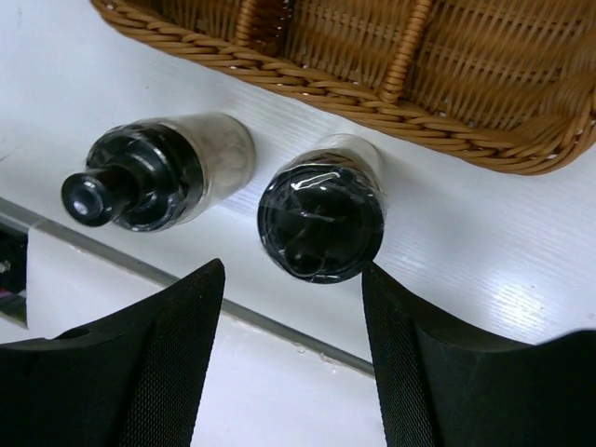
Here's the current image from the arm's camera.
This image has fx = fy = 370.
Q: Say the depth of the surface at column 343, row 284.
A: about 30.1 cm
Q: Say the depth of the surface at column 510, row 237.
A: about 26.1 cm
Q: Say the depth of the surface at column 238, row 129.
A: about 26.5 cm
